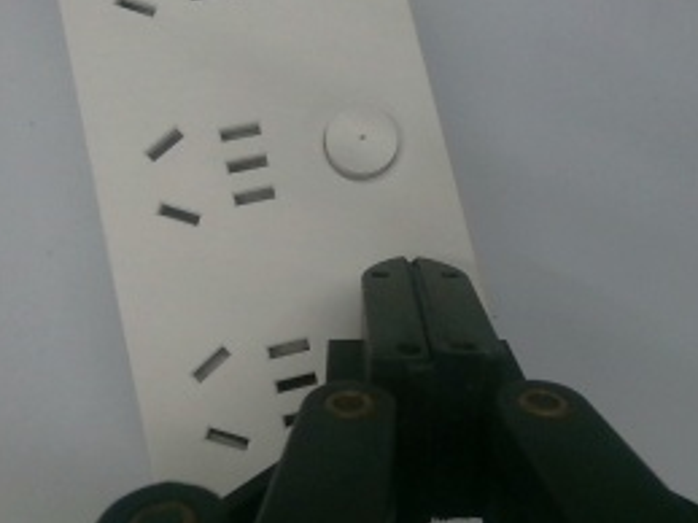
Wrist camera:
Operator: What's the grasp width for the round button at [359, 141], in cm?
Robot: To grasp the round button at [359, 141], the gripper must open about 1.4 centimeters.
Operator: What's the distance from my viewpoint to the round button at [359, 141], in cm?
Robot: The round button at [359, 141] has a depth from the camera of 11.1 centimeters.
